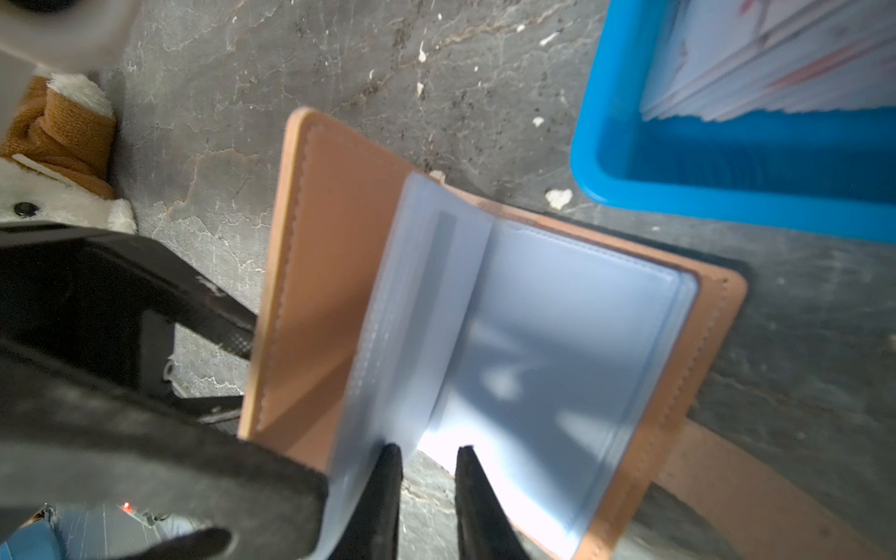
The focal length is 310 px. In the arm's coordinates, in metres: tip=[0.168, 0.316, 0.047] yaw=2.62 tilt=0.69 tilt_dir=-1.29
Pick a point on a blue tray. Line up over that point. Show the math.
Blue tray: at (801, 171)
Spot straight below the gripper: (475, 419)
Offset right in the image ~ 0.087 m
Offset up in the image ~ 0.078 m
Image right, in the arm's axes = (cos(yaw), sin(yaw)) = (cos(2.62), sin(2.62)) = (-0.867, 0.498)
Image up, in the arm's axes = (-sin(yaw), cos(yaw)) = (-0.498, -0.867)
Move = offset right * image right + offset up * image up = 0.087 * (-0.867, 0.498) + 0.078 * (-0.498, -0.867) = (-0.114, -0.024) m
New position = tip + move = (0.168, 0.316) + (-0.114, -0.024) = (0.054, 0.292) m
Distance to move = sqrt((-0.114)**2 + (-0.024)**2) = 0.116 m
Lined up to begin with (within 0.02 m)? 0.116 >= 0.02, so no
